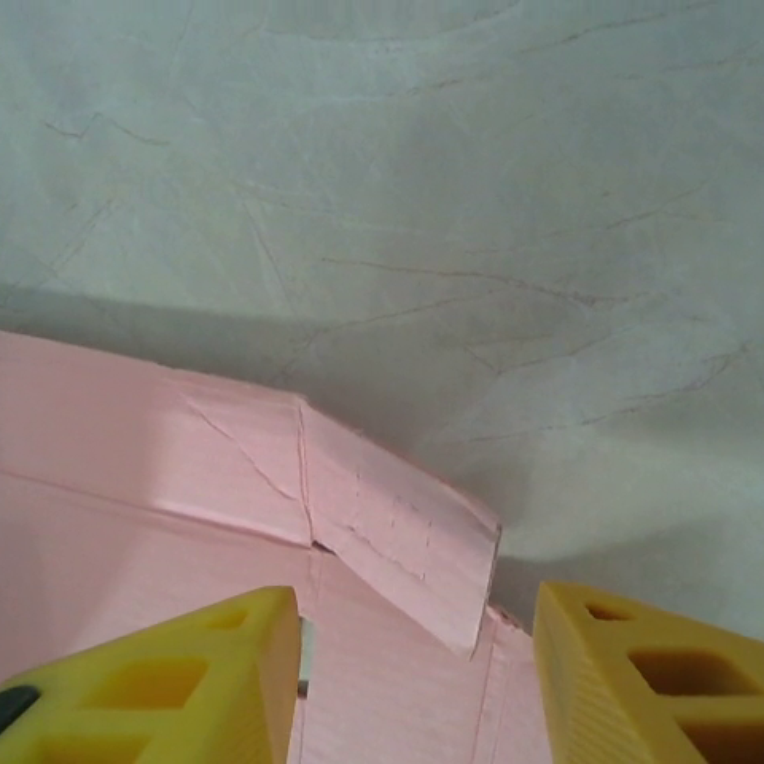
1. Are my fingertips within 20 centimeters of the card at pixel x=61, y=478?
Yes
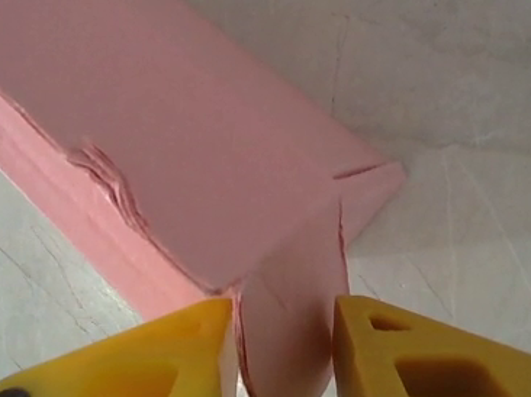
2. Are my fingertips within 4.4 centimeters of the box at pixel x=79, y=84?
No
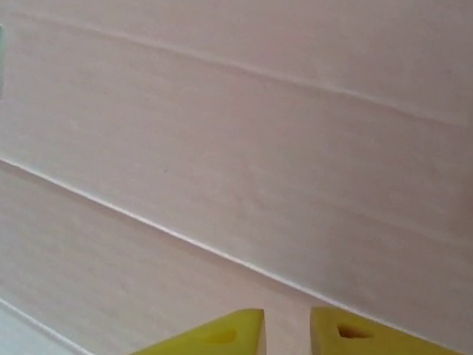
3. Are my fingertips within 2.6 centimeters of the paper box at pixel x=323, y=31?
No
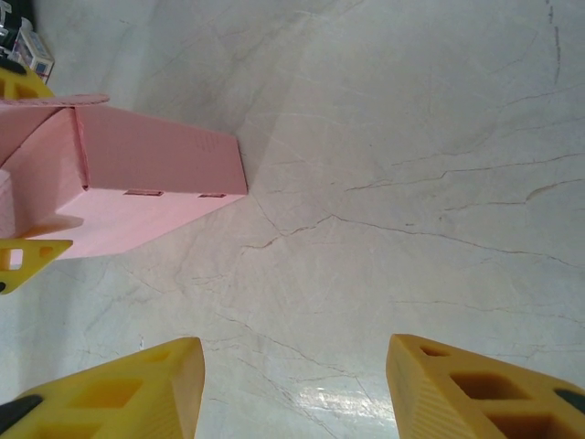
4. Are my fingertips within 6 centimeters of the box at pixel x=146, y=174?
No
